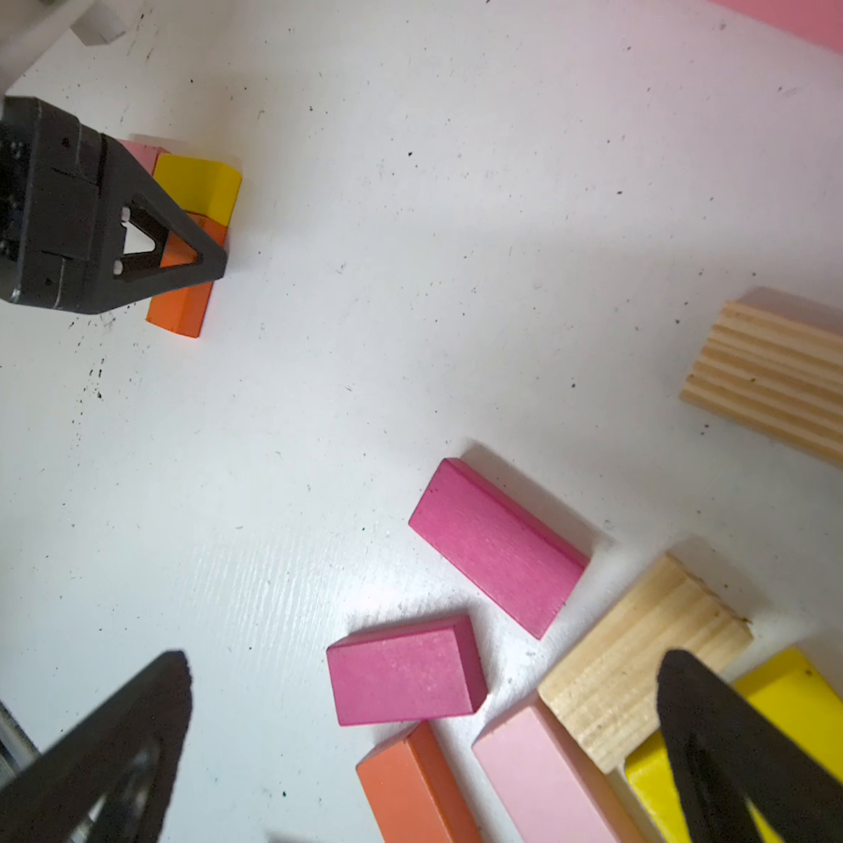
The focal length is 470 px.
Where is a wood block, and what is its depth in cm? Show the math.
Location: (597, 689)
Edge pixels: (566, 728), (712, 594)
Span in pixels = sqrt((712 - 566)^2 + (728 - 594)^2) = 198 px
True span: about 6.0 cm
Distance from the camera = focal length * true span / span in pixels = 470 * 6.0 / 198 = 14.2 cm
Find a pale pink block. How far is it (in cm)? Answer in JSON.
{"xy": [555, 792], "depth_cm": 15.0}
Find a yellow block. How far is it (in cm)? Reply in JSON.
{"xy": [784, 689], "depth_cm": 12.8}
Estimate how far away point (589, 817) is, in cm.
14.5
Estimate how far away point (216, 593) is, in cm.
24.0
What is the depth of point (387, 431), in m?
0.204
